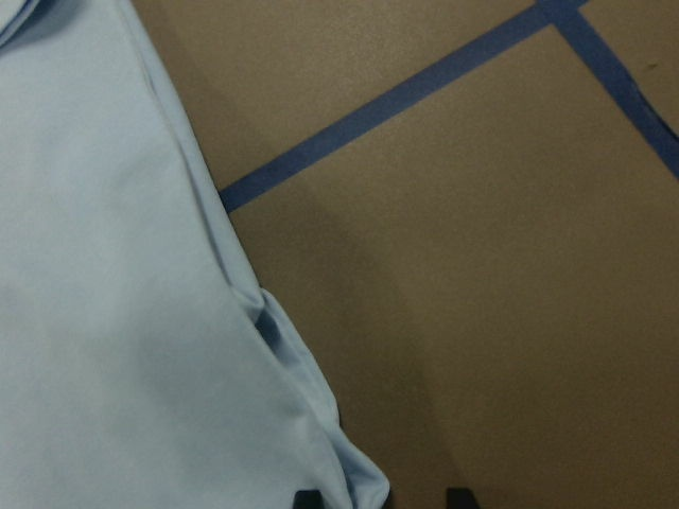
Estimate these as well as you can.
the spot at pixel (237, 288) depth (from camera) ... 17.2 centimetres
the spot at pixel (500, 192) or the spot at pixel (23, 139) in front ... The spot at pixel (500, 192)
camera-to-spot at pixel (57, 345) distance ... 18.5 centimetres
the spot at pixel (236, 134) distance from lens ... 19.3 centimetres
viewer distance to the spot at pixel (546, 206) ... 16.4 centimetres
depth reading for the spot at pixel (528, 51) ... 17.7 centimetres
